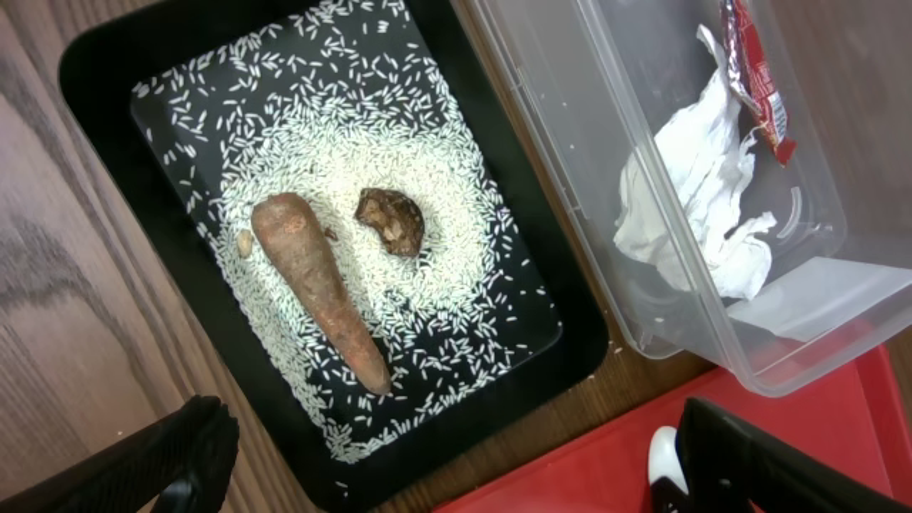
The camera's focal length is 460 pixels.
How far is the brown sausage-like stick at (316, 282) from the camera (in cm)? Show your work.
Real size: about 12.3 cm
Edge pixels: (269, 197), (377, 393)
Size in pixels = sqrt((377 - 269)^2 + (393 - 197)^2) = 224 px
Distance from the camera = focal length * real size / size in pixels = 460 * 12.3 / 224 = 25.3 cm
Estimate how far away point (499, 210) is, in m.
0.287
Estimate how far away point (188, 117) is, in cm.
25.3
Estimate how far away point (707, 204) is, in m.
0.294
